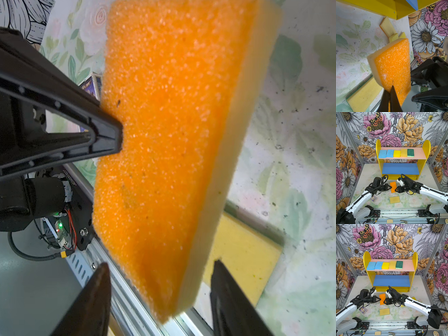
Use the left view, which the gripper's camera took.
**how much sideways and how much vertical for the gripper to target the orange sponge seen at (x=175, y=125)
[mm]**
Right by 7 mm, then up by 56 mm

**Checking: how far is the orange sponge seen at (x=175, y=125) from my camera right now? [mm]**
82 mm

